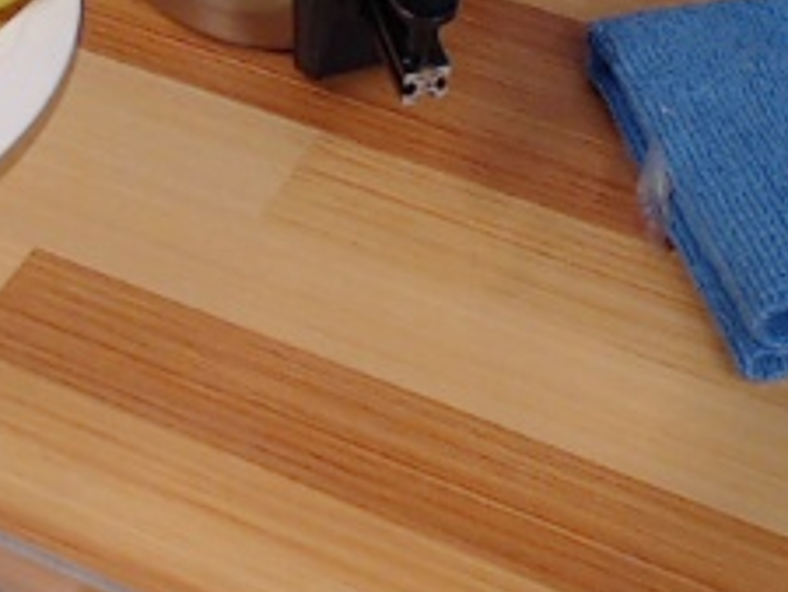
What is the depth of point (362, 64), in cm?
49.4
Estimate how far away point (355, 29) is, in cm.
48.2
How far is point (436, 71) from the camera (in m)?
0.443
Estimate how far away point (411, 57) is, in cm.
44.1
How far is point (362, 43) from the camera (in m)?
0.487
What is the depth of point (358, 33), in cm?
48.4
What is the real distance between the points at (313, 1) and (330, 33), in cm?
0.8
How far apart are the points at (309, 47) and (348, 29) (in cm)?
1.0
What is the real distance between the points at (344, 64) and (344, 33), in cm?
1.2
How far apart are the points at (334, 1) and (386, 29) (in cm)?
1.7
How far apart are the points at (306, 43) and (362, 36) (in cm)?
1.3
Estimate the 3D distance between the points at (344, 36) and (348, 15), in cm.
2.1
